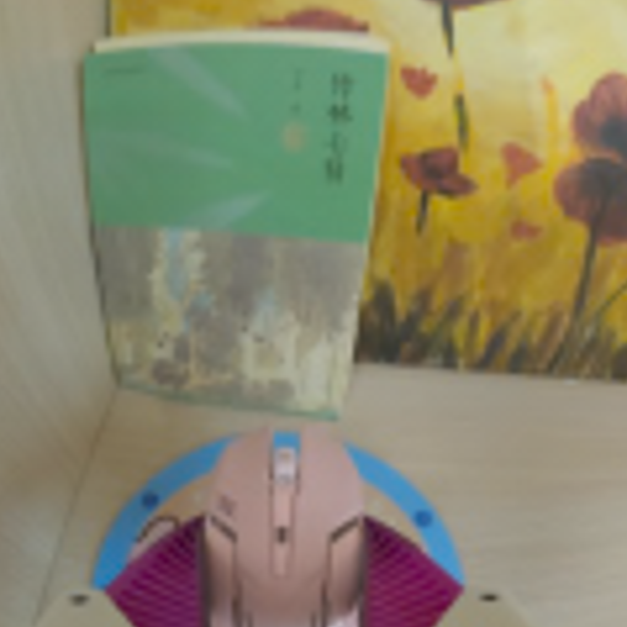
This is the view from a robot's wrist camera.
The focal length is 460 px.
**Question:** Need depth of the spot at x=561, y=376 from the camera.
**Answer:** It's 0.339 metres away.

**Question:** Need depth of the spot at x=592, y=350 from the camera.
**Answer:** It's 0.323 metres away.

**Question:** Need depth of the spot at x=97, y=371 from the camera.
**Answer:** It's 0.292 metres away.

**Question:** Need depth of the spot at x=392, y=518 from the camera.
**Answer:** It's 0.261 metres away.

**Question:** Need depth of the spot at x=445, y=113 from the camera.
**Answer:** It's 0.252 metres away.

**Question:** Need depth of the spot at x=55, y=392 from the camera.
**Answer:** It's 0.237 metres away.

